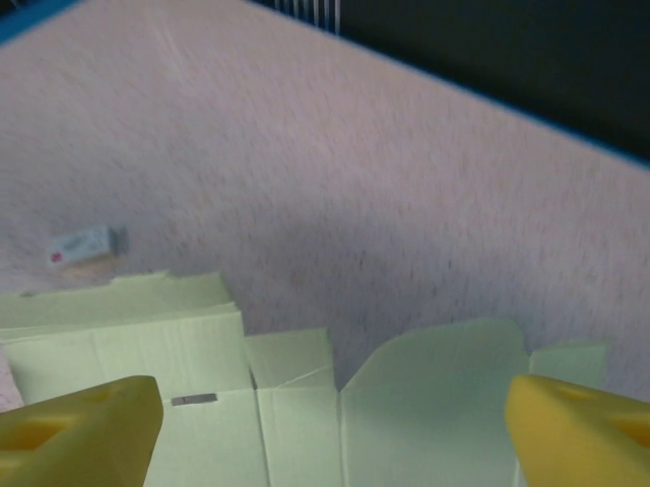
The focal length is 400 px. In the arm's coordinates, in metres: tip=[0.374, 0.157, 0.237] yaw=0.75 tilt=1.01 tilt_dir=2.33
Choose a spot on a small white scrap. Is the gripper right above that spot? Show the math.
Small white scrap: pixel (86, 244)
Going straight down, the gripper lands at: (335, 458)
Error right in the picture ≈ -0.230 m
Error up in the picture ≈ 0.176 m
Picture right, in the arm's axes = (cos(yaw), sin(yaw)) = (cos(0.75), sin(0.75)) = (0.732, 0.682)
Picture up, in the arm's axes = (-sin(yaw), cos(yaw)) = (-0.682, 0.732)
Move = error right * picture right + error up * picture up = -0.230 * (0.732, 0.682) + 0.176 * (-0.682, 0.732) = (-0.288, -0.028) m
New position = tip + move = (0.374, 0.157) + (-0.288, -0.028) = (0.086, 0.129) m
Length of the move = sqrt((-0.288)^2 + (-0.028)^2) = 0.289 m
Lined up (within 0.02 m)? 0.289 >= 0.02, so no
